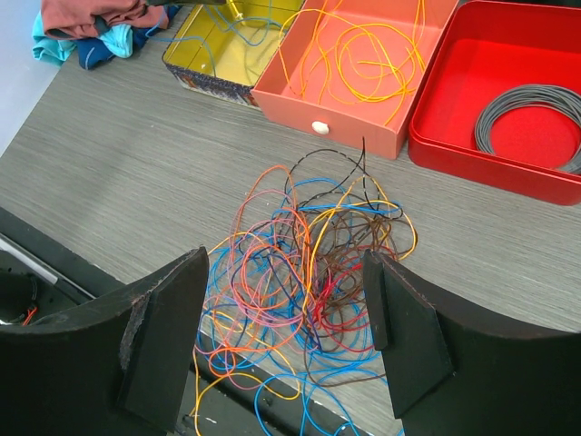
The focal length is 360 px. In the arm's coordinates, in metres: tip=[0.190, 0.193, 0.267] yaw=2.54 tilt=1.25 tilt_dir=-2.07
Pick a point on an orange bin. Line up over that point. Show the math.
Orange bin: at (341, 81)
Going straight down, the gripper lands at: (356, 316)
Offset right in the image ≈ -0.003 m
Offset up in the image ≈ 0.303 m
Image right, in the arm's axes = (cos(yaw), sin(yaw)) = (cos(2.54), sin(2.54)) = (-0.824, 0.566)
Image up, in the arm's axes = (-sin(yaw), cos(yaw)) = (-0.566, -0.824)
Move = offset right * image right + offset up * image up = -0.003 * (-0.824, 0.566) + 0.303 * (-0.566, -0.824) = (-0.169, -0.251) m
Goal = tip + move = (0.190, 0.193) + (-0.169, -0.251) = (0.021, -0.058) m
Length of the move = sqrt((-0.169)^2 + (-0.251)^2) = 0.303 m
Lined up before the move (within 0.02 m)? 0.303 >= 0.02, so no
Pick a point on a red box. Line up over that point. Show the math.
Red box: at (499, 45)
Going straight down, the gripper lands at: (356, 316)
Offset right in the image ≈ 0.190 m
Offset up in the image ≈ 0.311 m
Image right, in the arm's axes = (cos(yaw), sin(yaw)) = (cos(2.54), sin(2.54)) = (-0.824, 0.566)
Image up, in the arm's axes = (-sin(yaw), cos(yaw)) = (-0.566, -0.824)
Move = offset right * image right + offset up * image up = 0.190 * (-0.824, 0.566) + 0.311 * (-0.566, -0.824) = (-0.333, -0.149) m
Goal = tip + move = (0.190, 0.193) + (-0.333, -0.149) = (-0.143, 0.044) m
Length of the move = sqrt((-0.333)^2 + (-0.149)^2) = 0.365 m
Lined up before the move (within 0.02 m)? 0.365 >= 0.02, so no
